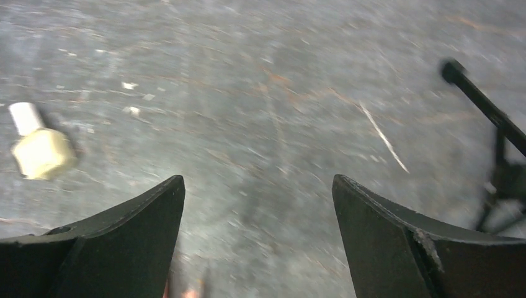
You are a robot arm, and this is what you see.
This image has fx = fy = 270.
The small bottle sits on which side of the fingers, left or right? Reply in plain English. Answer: Hmm, left.
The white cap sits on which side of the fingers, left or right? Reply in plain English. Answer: Hmm, left.
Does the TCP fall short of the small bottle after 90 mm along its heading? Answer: No.
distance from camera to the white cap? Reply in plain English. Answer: Approximately 225 mm.
